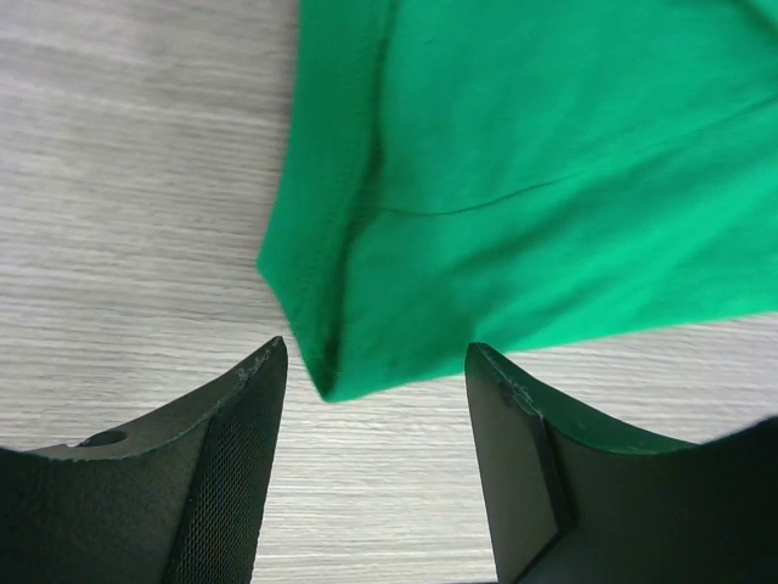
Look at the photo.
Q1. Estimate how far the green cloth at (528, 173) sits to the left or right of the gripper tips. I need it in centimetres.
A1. Right: 4.5 cm

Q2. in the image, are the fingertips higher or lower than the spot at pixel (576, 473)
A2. Higher

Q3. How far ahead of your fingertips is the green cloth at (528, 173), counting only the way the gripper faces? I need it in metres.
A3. 0.038 m

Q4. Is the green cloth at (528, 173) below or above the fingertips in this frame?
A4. Above

